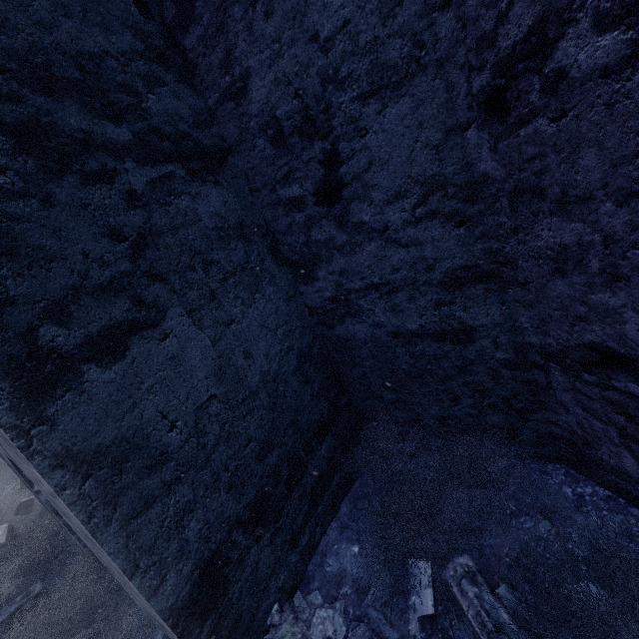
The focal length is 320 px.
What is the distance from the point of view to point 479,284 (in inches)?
95.8

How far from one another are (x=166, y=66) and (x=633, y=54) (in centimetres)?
312

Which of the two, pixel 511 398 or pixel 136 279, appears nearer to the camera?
pixel 136 279

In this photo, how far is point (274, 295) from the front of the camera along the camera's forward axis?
124 inches

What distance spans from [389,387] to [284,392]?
116 cm

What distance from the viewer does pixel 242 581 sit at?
2359 millimetres

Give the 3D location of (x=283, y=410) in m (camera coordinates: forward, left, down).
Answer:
(2.95, 0.34, 0.84)

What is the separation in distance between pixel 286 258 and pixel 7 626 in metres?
5.16

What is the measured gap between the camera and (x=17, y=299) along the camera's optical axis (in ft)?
5.65

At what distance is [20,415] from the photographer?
1647 millimetres

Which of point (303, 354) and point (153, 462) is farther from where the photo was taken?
point (303, 354)

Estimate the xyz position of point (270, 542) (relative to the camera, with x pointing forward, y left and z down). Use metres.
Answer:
(2.60, 0.40, 1.81)

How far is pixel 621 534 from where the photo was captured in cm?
193

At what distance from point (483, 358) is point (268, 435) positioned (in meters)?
1.96

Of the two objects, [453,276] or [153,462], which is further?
[453,276]

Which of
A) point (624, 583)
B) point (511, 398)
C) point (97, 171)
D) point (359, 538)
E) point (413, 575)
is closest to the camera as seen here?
point (624, 583)

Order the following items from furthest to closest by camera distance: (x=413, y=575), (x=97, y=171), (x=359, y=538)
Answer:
(x=359, y=538) > (x=413, y=575) > (x=97, y=171)

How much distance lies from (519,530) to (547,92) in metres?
2.84

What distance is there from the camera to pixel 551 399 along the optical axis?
2490 mm

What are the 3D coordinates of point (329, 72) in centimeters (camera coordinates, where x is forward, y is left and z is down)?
(231, -8, -179)

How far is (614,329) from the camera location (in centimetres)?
177

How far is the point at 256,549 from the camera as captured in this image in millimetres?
2492

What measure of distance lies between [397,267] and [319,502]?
2.34m
